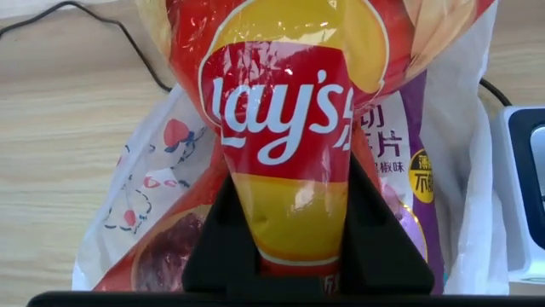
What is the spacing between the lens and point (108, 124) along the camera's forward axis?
0.340 metres

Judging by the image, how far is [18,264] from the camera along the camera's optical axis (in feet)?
0.931

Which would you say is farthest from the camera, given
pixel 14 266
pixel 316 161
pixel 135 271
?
pixel 14 266

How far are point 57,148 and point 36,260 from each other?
0.130 meters

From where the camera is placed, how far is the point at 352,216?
7.9 centimetres

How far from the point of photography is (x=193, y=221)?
0.367 ft

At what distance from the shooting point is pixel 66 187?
31.3 cm

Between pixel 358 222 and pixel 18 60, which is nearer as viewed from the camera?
pixel 358 222

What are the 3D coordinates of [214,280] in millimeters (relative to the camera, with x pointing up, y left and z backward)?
(-28, 13, -63)

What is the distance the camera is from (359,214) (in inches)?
3.17

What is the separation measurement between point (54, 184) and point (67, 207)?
3.9 centimetres

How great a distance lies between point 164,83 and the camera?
1.147 ft

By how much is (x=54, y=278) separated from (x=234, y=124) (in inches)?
12.32

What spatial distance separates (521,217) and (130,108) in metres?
0.383

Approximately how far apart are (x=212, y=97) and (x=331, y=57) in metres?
0.030

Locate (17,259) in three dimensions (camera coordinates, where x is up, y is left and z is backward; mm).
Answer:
(-108, 259, -286)

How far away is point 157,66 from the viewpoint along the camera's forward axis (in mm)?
365

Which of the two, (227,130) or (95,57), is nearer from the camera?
(227,130)

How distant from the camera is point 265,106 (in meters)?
0.064

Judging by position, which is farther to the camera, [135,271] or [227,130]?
[135,271]

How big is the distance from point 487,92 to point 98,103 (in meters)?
0.442

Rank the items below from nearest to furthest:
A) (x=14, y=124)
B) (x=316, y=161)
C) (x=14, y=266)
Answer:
1. (x=316, y=161)
2. (x=14, y=266)
3. (x=14, y=124)

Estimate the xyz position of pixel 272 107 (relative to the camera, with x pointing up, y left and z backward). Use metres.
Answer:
(0.011, 0.000, -0.063)
